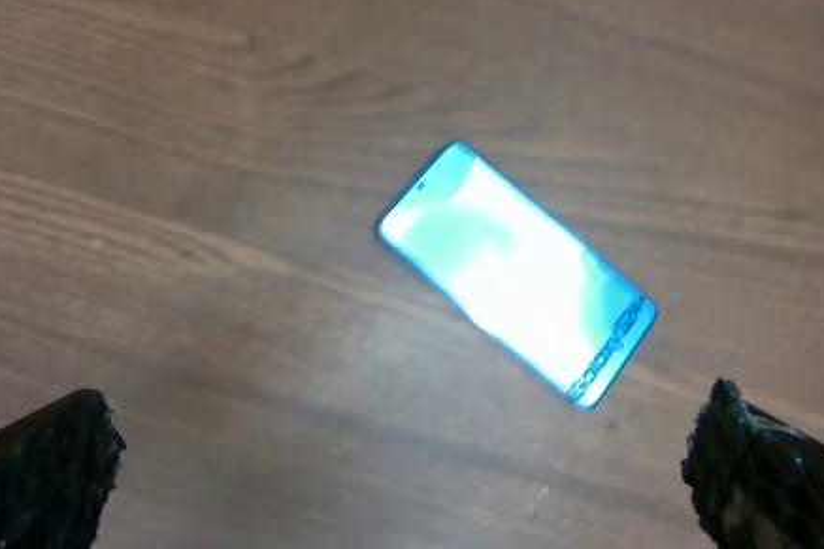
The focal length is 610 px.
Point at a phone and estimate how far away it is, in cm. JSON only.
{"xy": [536, 287], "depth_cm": 34.9}
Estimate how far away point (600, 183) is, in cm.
38.1
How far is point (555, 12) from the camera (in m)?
0.410
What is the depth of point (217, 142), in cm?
35.5
